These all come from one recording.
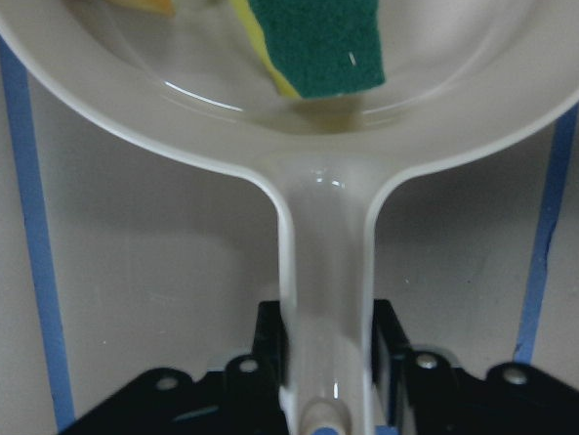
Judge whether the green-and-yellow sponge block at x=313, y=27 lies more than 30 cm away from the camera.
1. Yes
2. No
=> 2
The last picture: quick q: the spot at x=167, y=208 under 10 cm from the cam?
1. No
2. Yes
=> 1
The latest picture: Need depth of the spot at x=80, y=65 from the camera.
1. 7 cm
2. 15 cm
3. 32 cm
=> 2
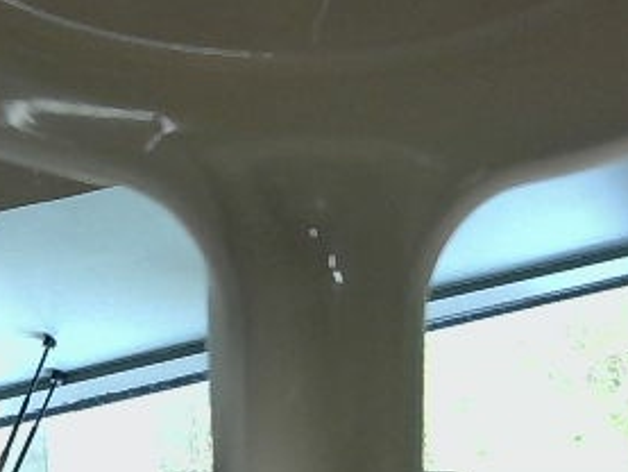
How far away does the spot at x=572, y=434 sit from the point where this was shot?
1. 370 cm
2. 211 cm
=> 2
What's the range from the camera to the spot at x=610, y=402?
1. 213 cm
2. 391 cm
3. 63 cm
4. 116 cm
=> 1
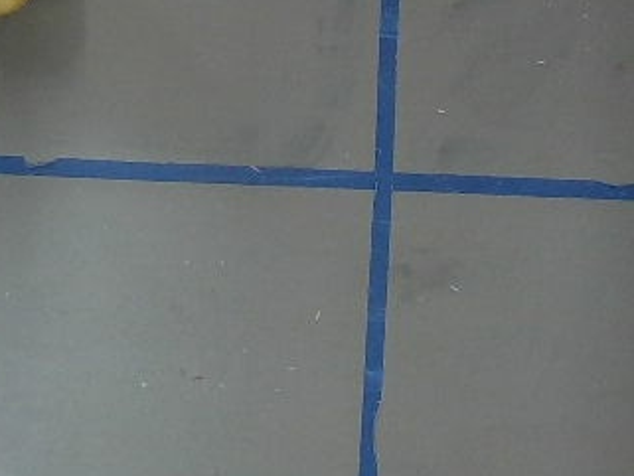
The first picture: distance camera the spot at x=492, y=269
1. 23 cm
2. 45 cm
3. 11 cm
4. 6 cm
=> 1
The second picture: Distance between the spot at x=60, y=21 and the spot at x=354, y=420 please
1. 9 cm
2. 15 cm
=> 1
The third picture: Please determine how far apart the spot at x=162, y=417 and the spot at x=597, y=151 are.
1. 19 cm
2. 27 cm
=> 2
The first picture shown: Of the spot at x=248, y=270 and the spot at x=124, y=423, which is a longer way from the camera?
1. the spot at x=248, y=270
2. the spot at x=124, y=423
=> 1
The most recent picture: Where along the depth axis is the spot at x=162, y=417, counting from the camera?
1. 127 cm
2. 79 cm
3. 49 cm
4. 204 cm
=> 3
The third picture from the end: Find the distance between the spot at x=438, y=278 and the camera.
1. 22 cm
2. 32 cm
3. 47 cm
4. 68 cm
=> 1
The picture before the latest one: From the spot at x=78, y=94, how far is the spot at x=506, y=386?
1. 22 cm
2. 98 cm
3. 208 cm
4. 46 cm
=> 3
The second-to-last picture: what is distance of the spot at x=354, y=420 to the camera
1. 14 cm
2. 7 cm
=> 1
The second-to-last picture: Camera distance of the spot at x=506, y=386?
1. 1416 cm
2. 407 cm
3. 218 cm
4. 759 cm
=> 3
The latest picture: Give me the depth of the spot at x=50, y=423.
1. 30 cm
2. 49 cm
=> 2
